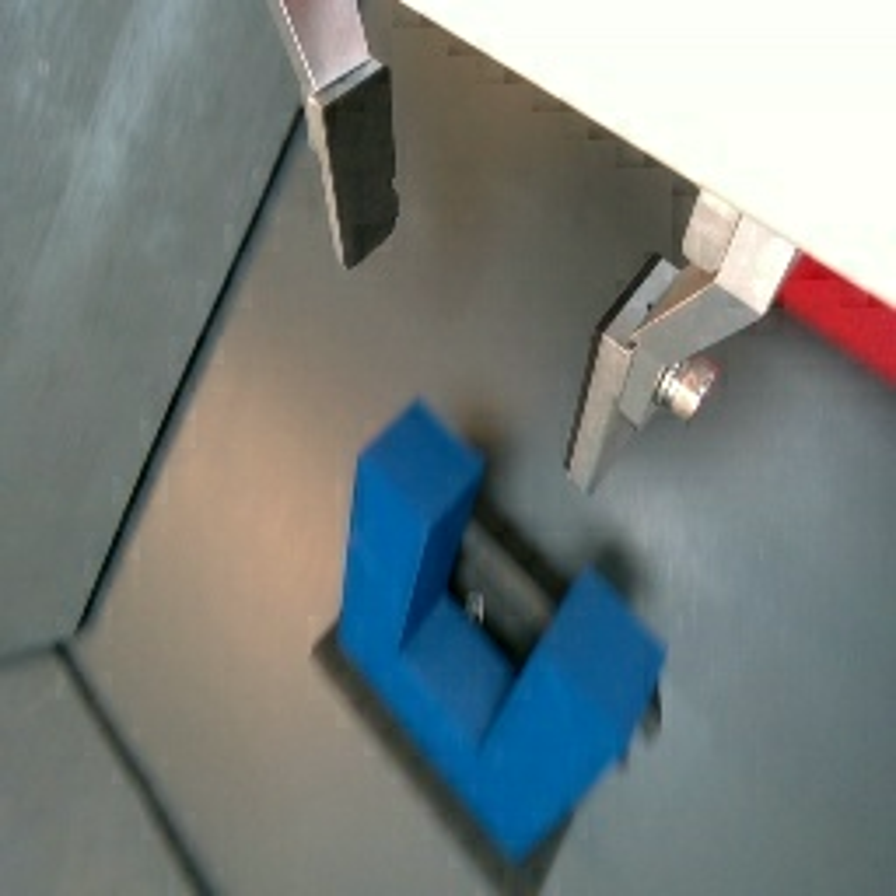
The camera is 0.247 m above the work surface.
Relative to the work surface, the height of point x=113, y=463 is 0.017 m.
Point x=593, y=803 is 0.000 m above the work surface.
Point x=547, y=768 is 0.072 m above the work surface.
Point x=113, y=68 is 0.060 m above the work surface.
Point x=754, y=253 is 0.148 m above the work surface.
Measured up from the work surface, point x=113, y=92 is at 0.058 m.
